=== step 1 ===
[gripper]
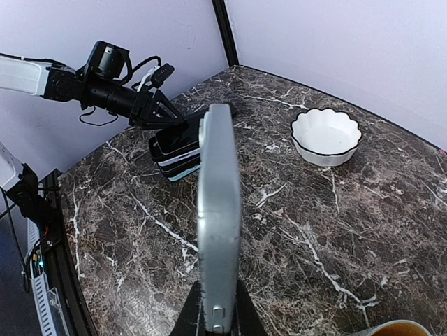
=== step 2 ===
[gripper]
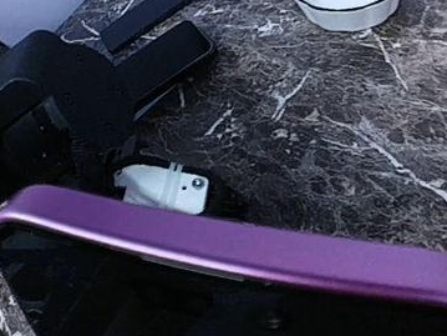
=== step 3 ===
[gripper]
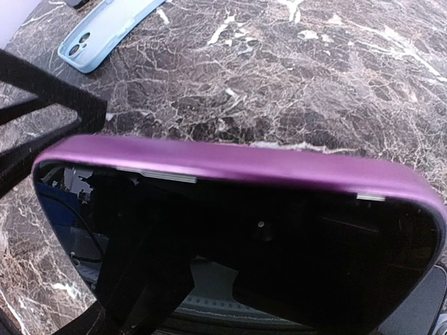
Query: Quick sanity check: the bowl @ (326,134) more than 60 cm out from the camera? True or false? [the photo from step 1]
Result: false
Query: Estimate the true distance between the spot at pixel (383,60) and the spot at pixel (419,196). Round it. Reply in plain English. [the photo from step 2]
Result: A straight line from the spot at pixel (383,60) to the spot at pixel (419,196) would be 16 cm long.
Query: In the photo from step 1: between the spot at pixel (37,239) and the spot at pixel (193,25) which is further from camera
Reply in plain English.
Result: Between the spot at pixel (37,239) and the spot at pixel (193,25), the greater distance from the camera belongs to the spot at pixel (193,25).
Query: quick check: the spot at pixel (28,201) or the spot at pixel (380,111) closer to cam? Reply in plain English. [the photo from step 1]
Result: The nearer to the camera, of the spot at pixel (28,201) and the spot at pixel (380,111), is the spot at pixel (28,201).
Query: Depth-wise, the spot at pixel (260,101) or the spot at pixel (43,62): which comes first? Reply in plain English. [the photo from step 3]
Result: When the spot at pixel (260,101) and the spot at pixel (43,62) are compared by distance to the camera, the closer is the spot at pixel (260,101).
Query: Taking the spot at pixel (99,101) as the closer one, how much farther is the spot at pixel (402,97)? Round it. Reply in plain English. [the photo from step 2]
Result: The range offset of the spot at pixel (402,97) beyond the spot at pixel (99,101) is 18 cm.
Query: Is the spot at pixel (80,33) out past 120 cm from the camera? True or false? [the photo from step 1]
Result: false
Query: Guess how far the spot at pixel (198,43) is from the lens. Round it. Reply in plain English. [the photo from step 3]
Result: Along the camera's viewing axis, the spot at pixel (198,43) is 17 cm out.
